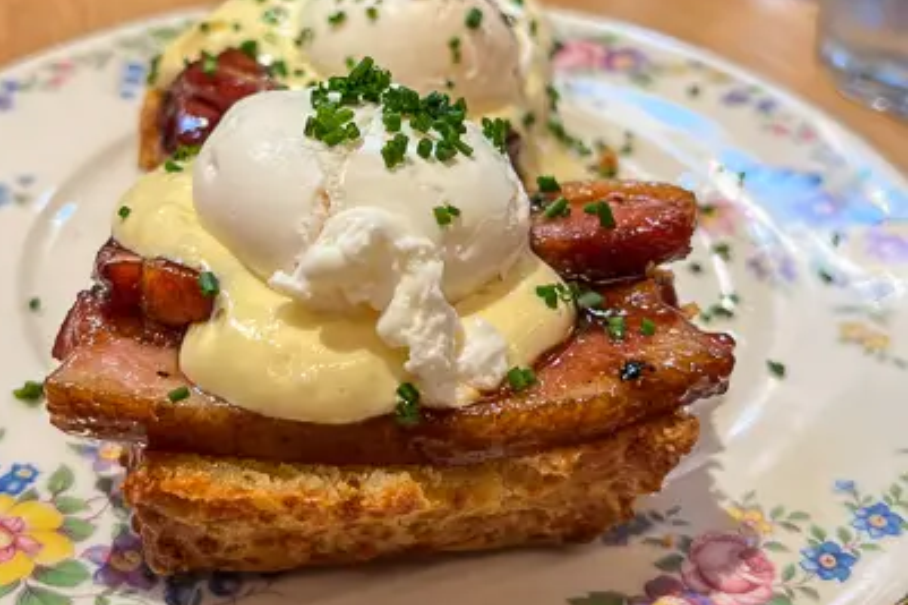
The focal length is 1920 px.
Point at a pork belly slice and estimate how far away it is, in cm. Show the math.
Pixel: (483, 429)
Edge pixels: (55, 422), (727, 375)
Size in pixels = sqrt((727 - 55)**2 + (422 - 375)**2) = 674 px
Real size ~ 12.9 cm
Depth = focal length * real size / size in pixels = 1920 * 12.9 / 674 = 36.7 cm
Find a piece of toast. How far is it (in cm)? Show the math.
Pixel: (392, 504)
Edge pixels: (139, 526), (691, 445)
Size in pixels = sqrt((691 - 139)**2 + (526 - 445)**2) = 558 px
Real size ~ 10.6 cm
Depth = focal length * real size / size in pixels = 1920 * 10.6 / 558 = 36.5 cm
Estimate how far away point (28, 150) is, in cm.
47.5
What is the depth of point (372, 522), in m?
0.361
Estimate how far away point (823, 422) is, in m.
0.402
